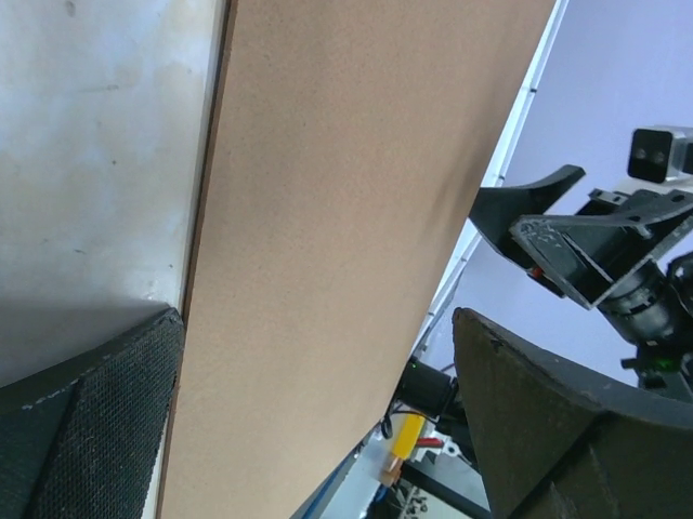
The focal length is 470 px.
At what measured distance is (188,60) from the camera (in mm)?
113

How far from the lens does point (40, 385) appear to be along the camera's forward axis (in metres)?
0.08

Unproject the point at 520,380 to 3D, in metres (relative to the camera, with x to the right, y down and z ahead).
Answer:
(0.037, 0.026, 0.102)

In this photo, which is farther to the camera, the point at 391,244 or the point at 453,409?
the point at 453,409

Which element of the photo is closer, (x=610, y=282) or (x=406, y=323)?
(x=610, y=282)

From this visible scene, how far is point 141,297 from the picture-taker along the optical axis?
13.1 cm

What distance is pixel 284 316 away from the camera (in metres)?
0.21

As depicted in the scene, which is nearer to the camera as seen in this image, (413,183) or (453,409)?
(413,183)

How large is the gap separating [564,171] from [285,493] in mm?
357

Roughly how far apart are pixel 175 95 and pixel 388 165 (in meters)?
0.14

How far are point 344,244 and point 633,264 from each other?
22.2cm

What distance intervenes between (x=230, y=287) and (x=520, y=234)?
0.23m

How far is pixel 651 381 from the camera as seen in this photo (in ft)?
1.36

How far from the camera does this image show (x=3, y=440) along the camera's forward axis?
0.200ft

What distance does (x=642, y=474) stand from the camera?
66 mm

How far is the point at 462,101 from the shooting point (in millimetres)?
305

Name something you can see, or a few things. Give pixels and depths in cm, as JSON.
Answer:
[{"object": "board", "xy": [336, 215], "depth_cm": 21.3}]

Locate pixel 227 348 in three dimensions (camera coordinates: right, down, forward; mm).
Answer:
(-46, 35, 180)
